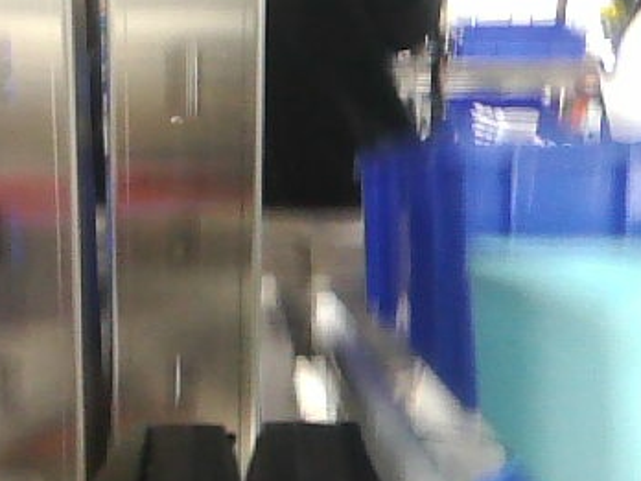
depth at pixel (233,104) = 11.5 inches
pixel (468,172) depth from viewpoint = 19.8 inches
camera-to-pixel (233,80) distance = 11.3 inches
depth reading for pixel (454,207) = 20.4 inches
